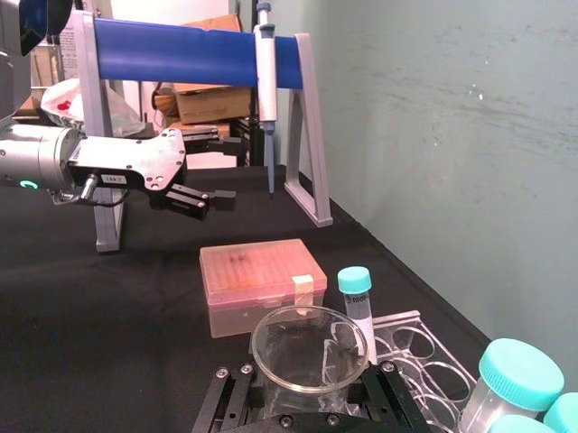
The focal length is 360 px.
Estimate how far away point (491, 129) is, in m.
0.63
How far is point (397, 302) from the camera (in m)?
0.41
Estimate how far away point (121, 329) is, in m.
0.34
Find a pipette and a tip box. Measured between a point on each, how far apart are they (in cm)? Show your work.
Pipette: pixel (265, 89), depth ~ 47.6 cm
Tip box: pixel (257, 275), depth ~ 35.3 cm
Offset across the image ~ 22.9 cm
Depth offset = 47.6 - 35.3 = 12.3 cm
Total distance = sqrt(offset across the image**2 + depth offset**2) = sqrt(22.9**2 + 12.3**2) = 26.0 cm
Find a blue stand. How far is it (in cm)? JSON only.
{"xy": [190, 55], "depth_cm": 45.0}
